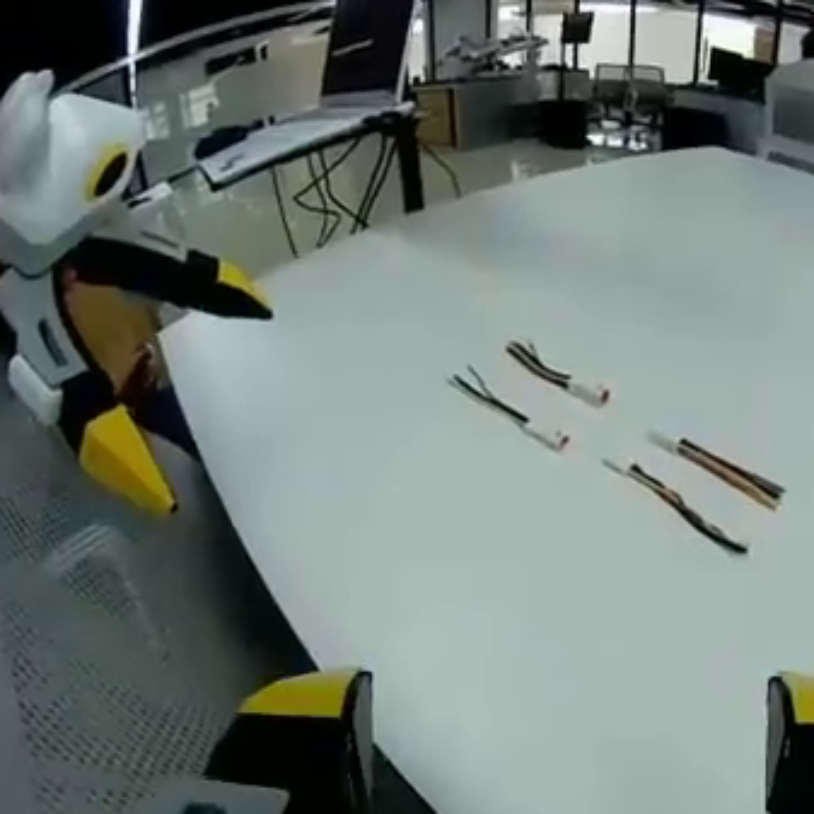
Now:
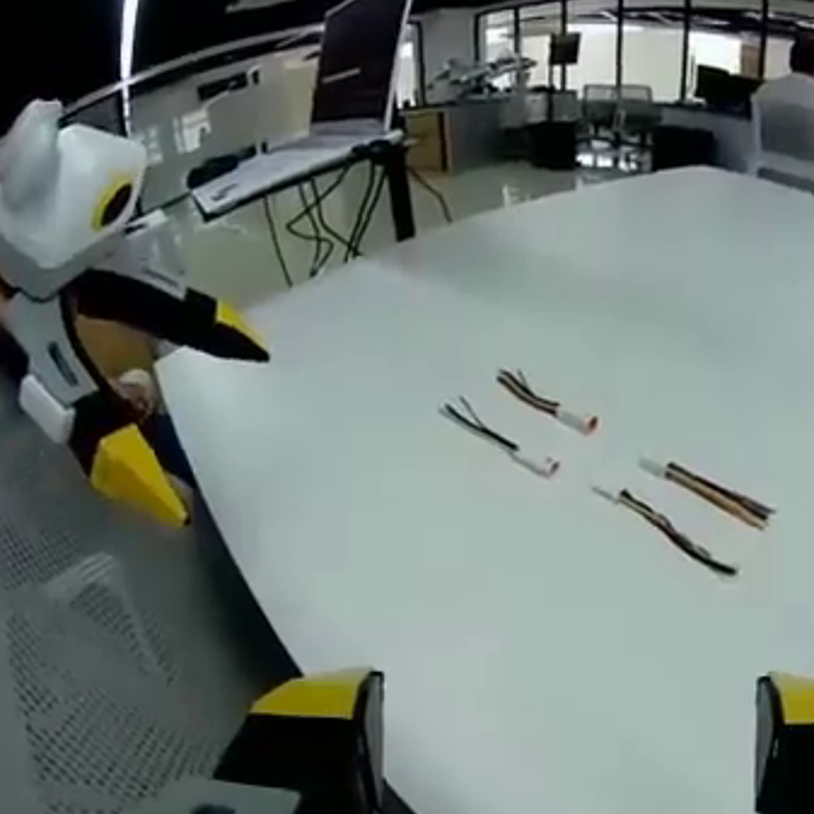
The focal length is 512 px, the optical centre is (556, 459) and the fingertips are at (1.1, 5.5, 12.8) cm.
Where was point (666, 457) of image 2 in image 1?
[678, 433]
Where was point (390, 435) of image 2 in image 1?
[394, 405]
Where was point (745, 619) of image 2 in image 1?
[754, 600]
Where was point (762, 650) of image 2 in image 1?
[768, 633]
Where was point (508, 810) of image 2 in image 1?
[511, 789]
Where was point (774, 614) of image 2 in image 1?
[783, 596]
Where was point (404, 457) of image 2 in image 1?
[408, 427]
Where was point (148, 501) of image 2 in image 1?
[135, 487]
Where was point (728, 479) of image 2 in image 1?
[738, 458]
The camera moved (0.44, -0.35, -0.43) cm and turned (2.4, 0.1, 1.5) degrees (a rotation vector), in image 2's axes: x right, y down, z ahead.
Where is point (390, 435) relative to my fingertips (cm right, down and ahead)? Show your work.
Match in image 1: (394, 405)
Lens distortion: small
With the camera's turn undone = (394, 405) rotated by (-2.4, -0.1, -1.5) degrees = (392, 431)
Parallax in y = 431 − 435 = -4 px, too small to triangulate
Depth by eye ≈ 32.8 cm
Right of the camera ≈ -11.1 cm
Down from the camera ≈ -1.6 cm
From the fingertips = (right, down, depth) − fingertips = (-11.1, -1.6, 32.8) − (1.1, 5.5, 12.8) = (-12.2, -7.1, 20.0) cm
Is that point where the fingertips would close? no
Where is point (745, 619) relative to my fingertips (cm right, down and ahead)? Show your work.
Match in image 1: (754, 600)
Lens distortion: large, but it mostly cancels out here
With the camera's turn undone = (754, 600) rotated by (-2.4, -0.1, -1.5) degrees = (759, 618)
Parallax in x = 759 − 745 = 14 px
Pixels from centre = 759 − 556 = 203 px
Depth = (focal length × move right − pixels from centre × move ahead) ÷ parallax = (512 × 0.44 − 203 × (-0.43)) ÷ 14 = (225.28 − (-87.29)) ÷ 14 = 312.57 ÷ 14 = 22.3 cm
Right of the camera ≈ 9.0 cm
Down from the camera ≈ 7.6 cm
From the fingertips = (right, down, depth) − fingertips = (9.0, 7.6, 22.3) − (1.1, 5.5, 12.8) = (7.9, 2.1, 9.5) cm
Is that point where the fingertips would close? no
